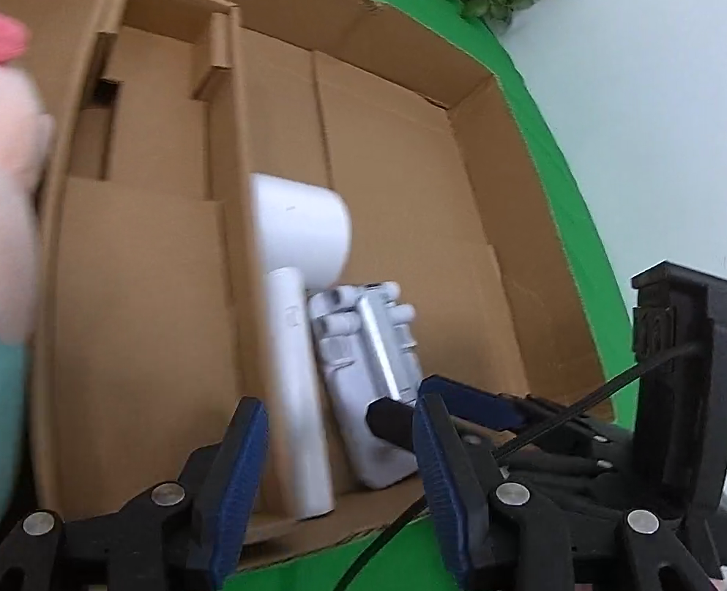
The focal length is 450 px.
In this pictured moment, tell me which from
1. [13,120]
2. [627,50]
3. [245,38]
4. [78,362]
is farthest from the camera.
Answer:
[627,50]

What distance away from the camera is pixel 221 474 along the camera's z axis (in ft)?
0.301

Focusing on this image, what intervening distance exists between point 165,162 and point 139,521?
17.1cm

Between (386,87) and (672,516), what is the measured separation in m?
0.409

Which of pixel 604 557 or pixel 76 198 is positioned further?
pixel 76 198

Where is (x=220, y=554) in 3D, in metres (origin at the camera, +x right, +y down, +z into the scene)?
(-0.027, 0.050, 0.074)

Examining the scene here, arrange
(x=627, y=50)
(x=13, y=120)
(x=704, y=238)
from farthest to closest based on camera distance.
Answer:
1. (x=627, y=50)
2. (x=704, y=238)
3. (x=13, y=120)

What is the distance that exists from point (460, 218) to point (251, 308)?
10.82 inches

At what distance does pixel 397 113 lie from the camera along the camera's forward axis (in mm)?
400

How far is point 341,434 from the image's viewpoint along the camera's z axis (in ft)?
0.748

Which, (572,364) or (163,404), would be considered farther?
(572,364)

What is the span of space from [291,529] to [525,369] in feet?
0.921

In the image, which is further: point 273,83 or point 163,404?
point 273,83

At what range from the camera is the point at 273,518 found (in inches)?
5.64

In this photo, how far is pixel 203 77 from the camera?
208mm

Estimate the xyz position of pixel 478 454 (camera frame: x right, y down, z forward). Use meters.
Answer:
(0.027, 0.037, 0.099)

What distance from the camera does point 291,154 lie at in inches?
11.79

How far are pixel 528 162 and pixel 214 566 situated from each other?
39.5cm

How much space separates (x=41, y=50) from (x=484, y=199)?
1.275 feet

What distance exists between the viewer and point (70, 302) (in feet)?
0.441

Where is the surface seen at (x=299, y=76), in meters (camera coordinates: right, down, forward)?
(-0.051, -0.178, 0.335)

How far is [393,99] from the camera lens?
1.327ft

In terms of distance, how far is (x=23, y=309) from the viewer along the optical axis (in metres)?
0.098
